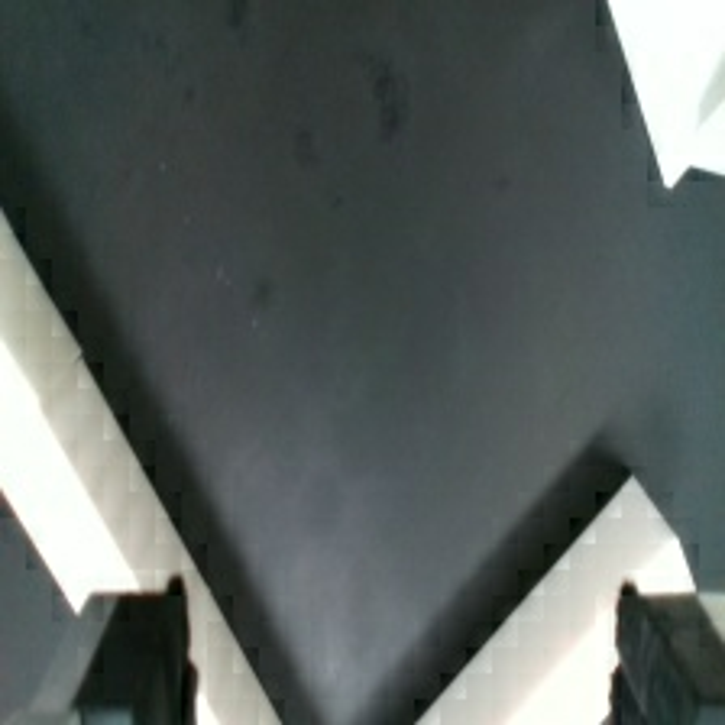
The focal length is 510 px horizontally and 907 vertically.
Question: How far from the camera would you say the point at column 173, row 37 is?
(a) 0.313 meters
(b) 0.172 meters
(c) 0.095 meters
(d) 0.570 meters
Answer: b

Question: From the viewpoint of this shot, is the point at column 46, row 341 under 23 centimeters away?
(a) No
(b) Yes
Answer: b

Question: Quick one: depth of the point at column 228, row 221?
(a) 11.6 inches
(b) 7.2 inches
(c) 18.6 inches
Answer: b

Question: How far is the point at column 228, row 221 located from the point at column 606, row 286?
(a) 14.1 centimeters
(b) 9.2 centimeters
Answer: a

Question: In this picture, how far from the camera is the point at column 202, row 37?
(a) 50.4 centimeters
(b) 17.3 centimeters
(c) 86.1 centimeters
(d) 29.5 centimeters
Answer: b

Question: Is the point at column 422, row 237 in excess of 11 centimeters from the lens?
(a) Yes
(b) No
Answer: a

